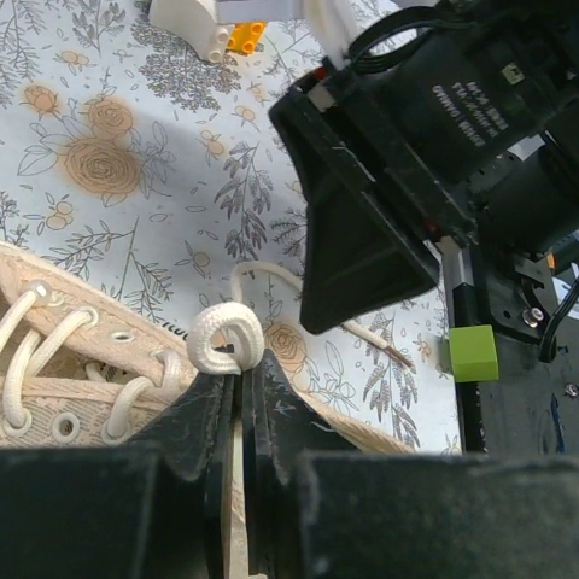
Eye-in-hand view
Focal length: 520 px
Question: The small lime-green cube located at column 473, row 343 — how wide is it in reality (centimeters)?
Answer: I'd put it at 2.5 cm.

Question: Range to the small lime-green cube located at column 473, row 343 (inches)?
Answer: Somewhere near 12.2 in.

